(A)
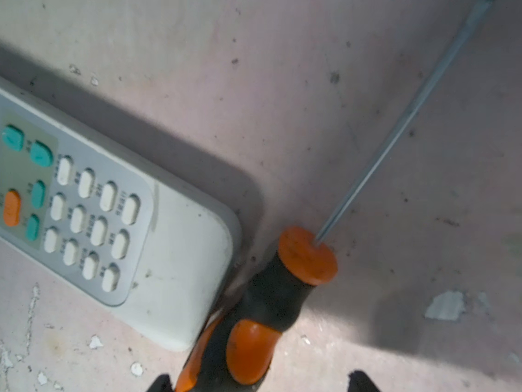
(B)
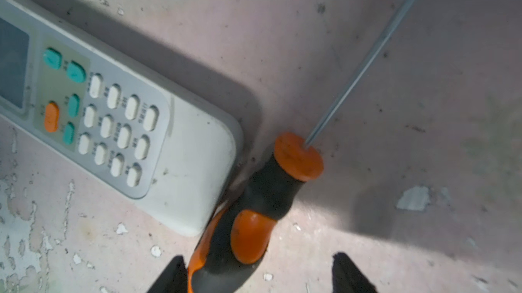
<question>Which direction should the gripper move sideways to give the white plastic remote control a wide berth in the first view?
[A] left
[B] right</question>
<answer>B</answer>
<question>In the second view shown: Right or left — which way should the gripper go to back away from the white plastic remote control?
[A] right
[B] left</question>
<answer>A</answer>
